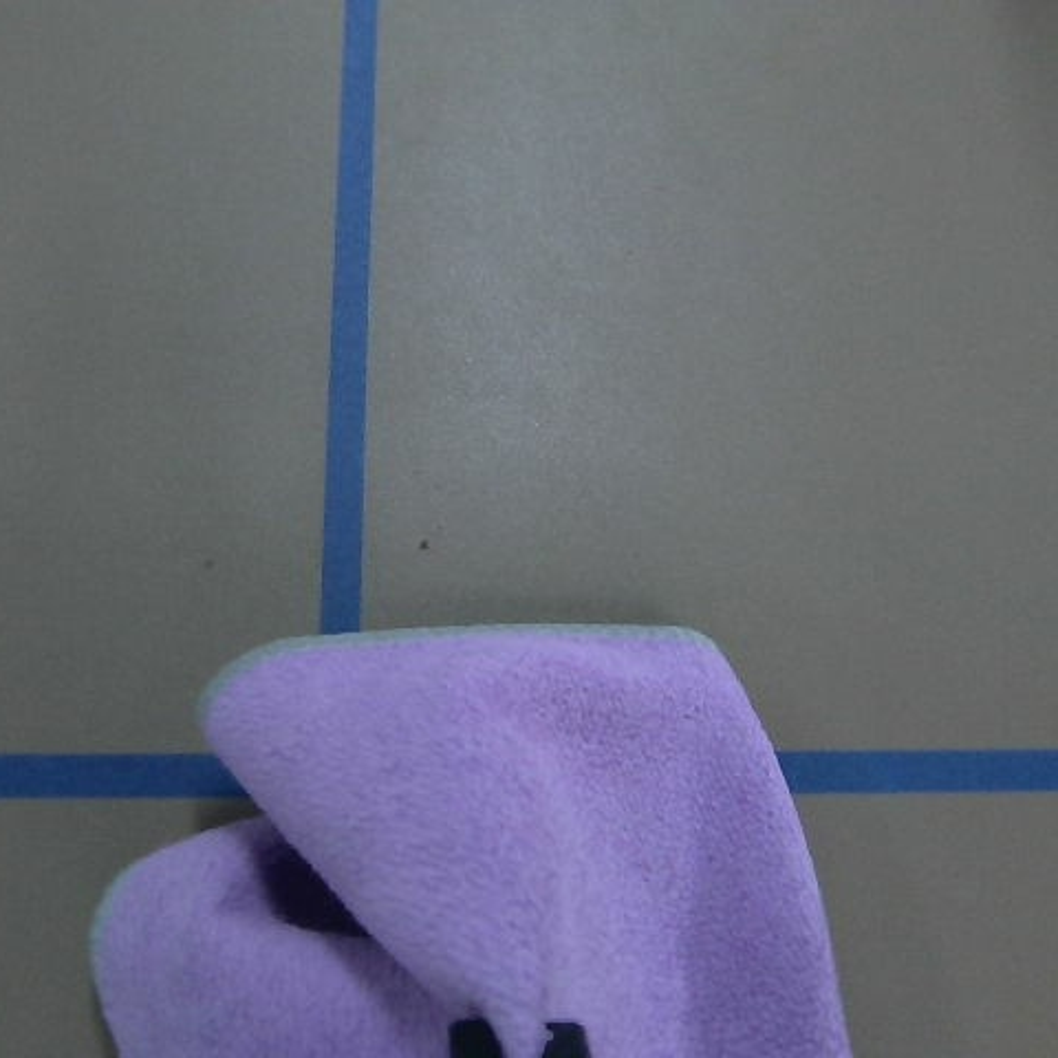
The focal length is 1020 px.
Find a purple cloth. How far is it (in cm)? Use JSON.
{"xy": [549, 816], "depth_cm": 18.6}
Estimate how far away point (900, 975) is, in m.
0.233
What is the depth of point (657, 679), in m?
0.218
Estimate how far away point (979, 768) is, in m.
0.248
